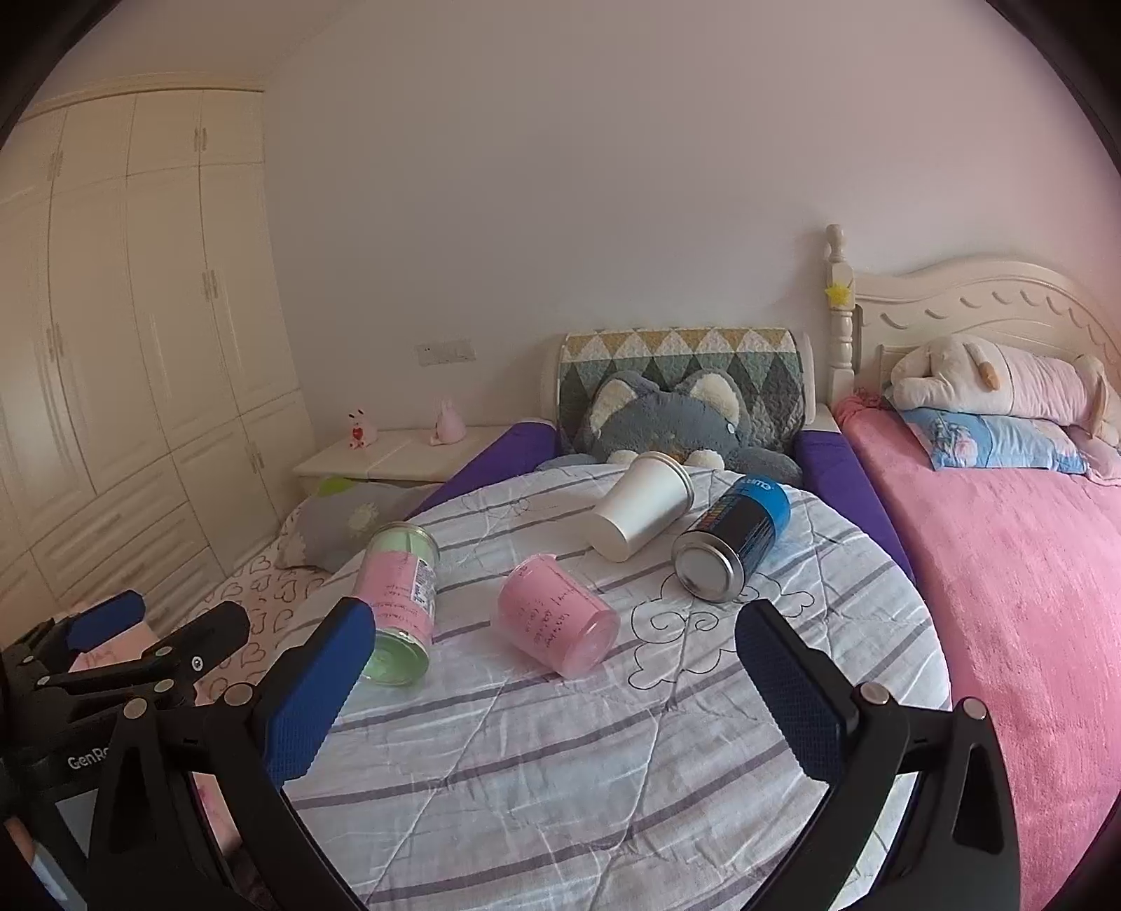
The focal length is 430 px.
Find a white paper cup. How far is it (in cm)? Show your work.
Position in the image: (651, 491)
Edges: (596, 549), (680, 465)
Apparent span = sqrt((680 - 596)^2 + (549 - 465)^2) = 119 px
Real span ≈ 10.9 cm
Depth = focal length * real span / apparent span = 430 * 10.9 / 119 = 39.4 cm
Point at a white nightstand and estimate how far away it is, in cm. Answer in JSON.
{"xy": [403, 457], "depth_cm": 144.7}
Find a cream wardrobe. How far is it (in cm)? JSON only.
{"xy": [188, 495], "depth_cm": 133.3}
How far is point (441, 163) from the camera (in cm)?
117.4
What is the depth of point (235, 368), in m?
1.53
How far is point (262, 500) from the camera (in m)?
1.71
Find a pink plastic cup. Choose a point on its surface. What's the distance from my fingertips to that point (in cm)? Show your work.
Where the fingertips would meet: pixel (556, 599), depth ≈ 12.9 cm
Pink plastic cup: pixel (546, 612), depth ≈ 26.0 cm
Forward = object depth - fingertip depth = 26.0 - 12.9 = 13.1 cm
Right of the fingertips ≈ -0.5 cm
Down from the fingertips ≈ 4.5 cm
Straight-line distance = sqrt(forward^2 + right^2 + down^2) = sqrt(13.1^2 + (-0.5)^2 + 4.5^2) = 13.9 cm
